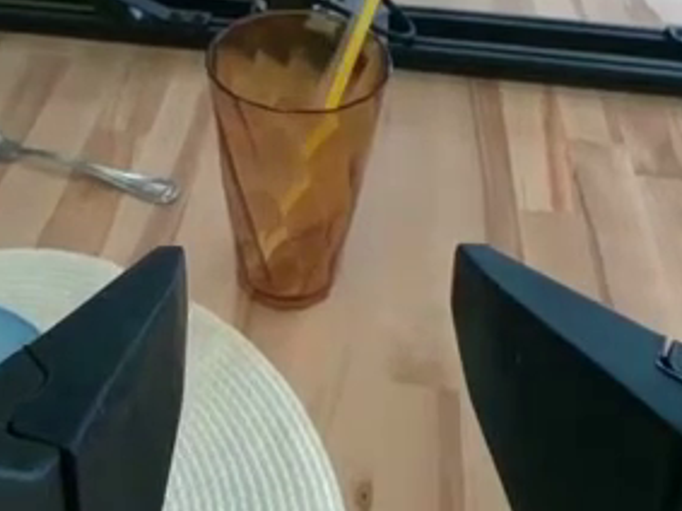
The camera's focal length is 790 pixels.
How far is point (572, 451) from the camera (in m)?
0.076
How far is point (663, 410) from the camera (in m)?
0.063
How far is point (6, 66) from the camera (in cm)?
64.7
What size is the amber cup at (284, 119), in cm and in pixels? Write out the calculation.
Actual size ≈ 16.0 cm
Edge pixels: (246, 286), (309, 16)
Size in the image = sqrt((309 - 246)^2 + (286 - 16)^2) = 277 px
